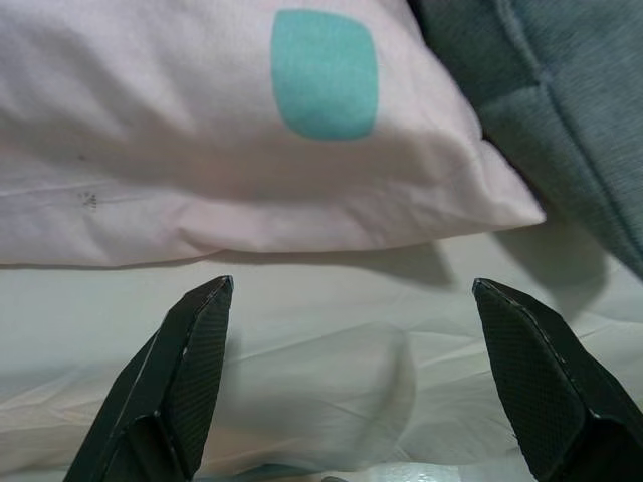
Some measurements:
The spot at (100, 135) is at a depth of 15.7 cm.
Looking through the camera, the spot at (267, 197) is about 16.7 cm away.
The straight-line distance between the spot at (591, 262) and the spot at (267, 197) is 15.4 cm.
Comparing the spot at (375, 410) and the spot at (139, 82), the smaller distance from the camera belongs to the spot at (139, 82).
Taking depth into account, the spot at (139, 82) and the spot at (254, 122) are 4.3 cm apart.
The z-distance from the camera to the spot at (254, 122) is 13.7 cm.
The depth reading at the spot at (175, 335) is 8.0 cm.
